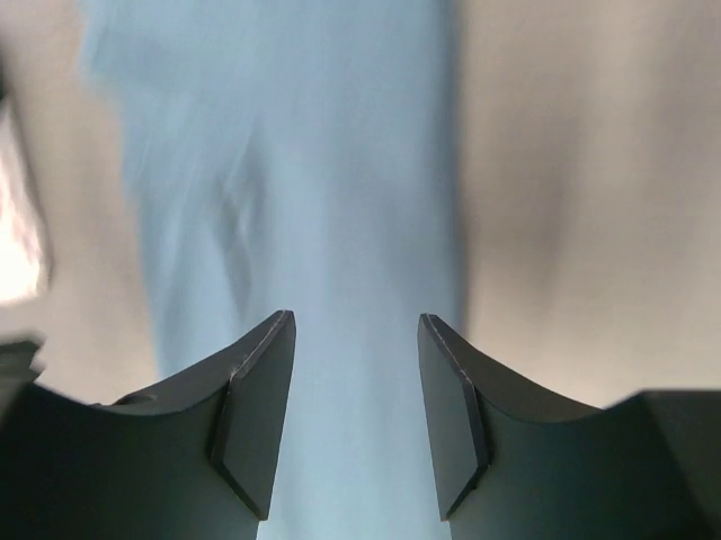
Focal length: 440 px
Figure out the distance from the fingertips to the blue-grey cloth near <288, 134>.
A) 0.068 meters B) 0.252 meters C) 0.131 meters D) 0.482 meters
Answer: C)
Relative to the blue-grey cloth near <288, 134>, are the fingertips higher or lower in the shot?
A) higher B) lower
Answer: B)
